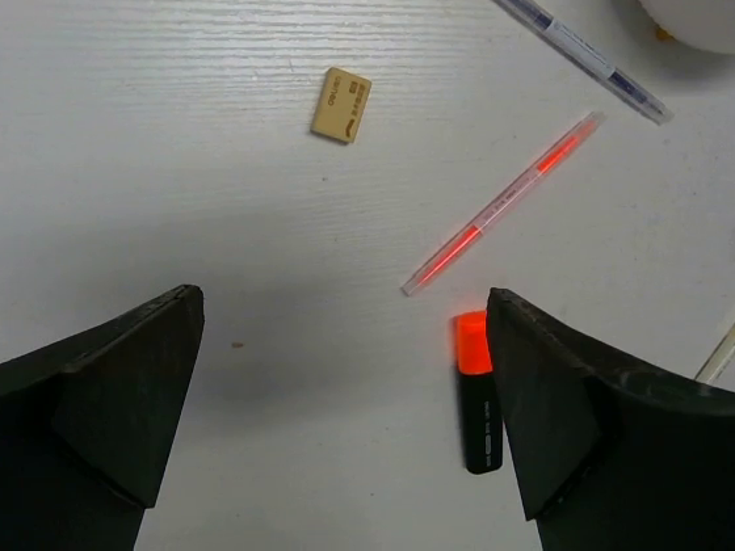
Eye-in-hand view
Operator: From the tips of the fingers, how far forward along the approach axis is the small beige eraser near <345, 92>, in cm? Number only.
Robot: 13.7
